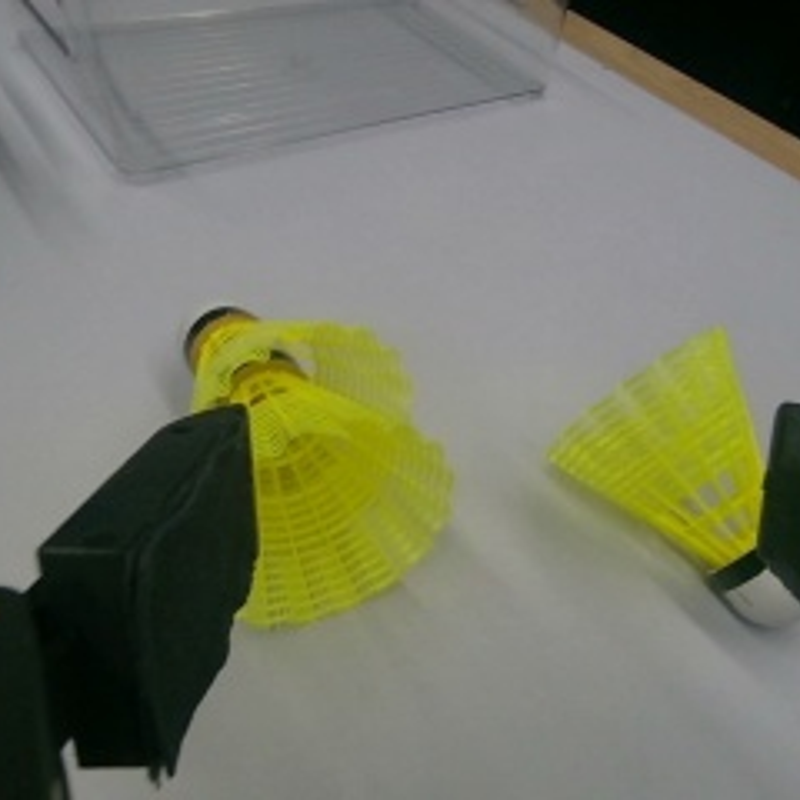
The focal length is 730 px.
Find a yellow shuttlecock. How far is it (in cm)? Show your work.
Location: (351, 471)
Edge pixels: (296, 324), (358, 600)
Apparent span = sqrt((358 - 296)^2 + (600 - 324)^2) = 283 px
Real span: about 7.8 cm
Depth = focal length * real span / apparent span = 730 * 7.8 / 283 = 20.1 cm
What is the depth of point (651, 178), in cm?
38.4
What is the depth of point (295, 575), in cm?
19.0
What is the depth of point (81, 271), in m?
0.268
